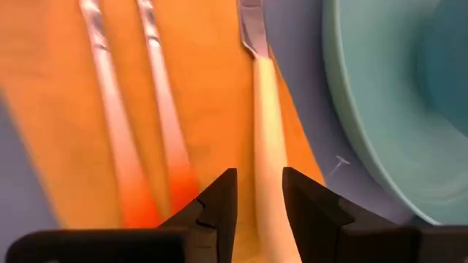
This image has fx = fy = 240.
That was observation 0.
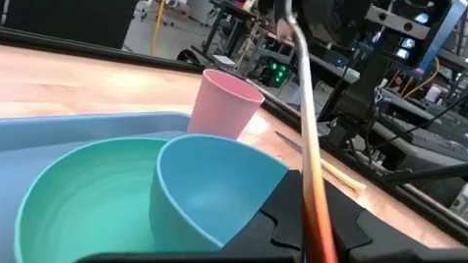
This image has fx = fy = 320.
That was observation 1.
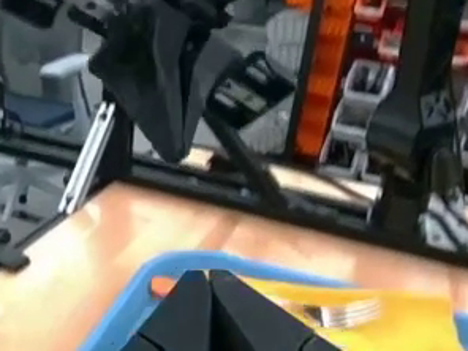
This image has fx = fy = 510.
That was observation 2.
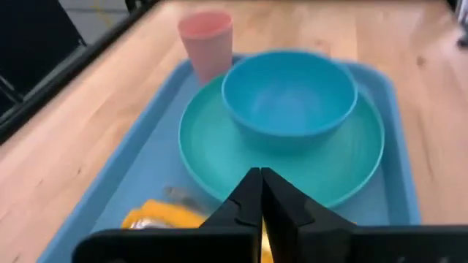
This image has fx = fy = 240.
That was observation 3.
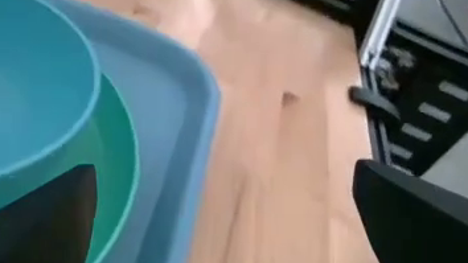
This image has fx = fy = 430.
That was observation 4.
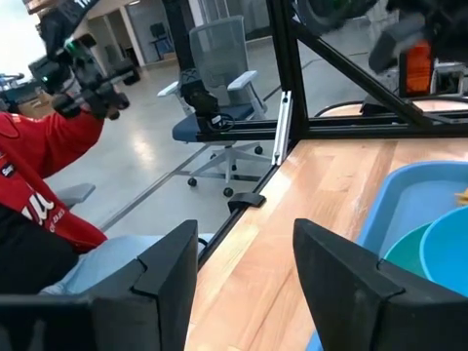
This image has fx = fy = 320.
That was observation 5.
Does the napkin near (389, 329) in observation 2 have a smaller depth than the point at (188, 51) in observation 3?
no
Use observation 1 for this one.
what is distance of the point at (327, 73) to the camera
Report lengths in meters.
1.213
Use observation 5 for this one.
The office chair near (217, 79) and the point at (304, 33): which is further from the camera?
office chair near (217, 79)
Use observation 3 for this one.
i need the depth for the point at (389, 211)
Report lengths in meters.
0.247
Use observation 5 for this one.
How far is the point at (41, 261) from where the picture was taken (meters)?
0.676
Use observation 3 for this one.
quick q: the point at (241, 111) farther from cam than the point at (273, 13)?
no
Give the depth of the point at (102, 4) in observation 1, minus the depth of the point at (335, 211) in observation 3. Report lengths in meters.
2.052
